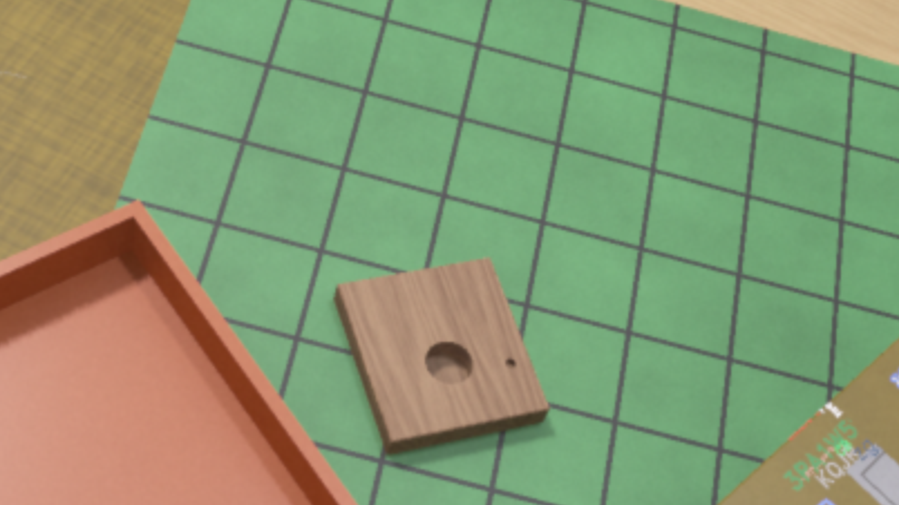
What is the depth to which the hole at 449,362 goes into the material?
0.9 cm

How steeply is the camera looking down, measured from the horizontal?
54°

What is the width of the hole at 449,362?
1.8 cm

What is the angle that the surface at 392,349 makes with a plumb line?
90°

